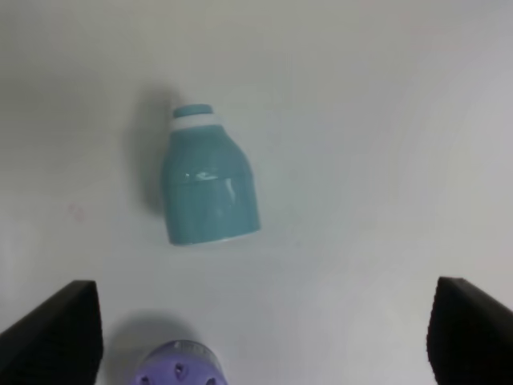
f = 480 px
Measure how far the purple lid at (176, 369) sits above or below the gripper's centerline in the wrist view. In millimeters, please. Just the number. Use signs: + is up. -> -152
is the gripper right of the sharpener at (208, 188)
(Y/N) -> Y
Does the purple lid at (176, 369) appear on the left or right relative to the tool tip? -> left
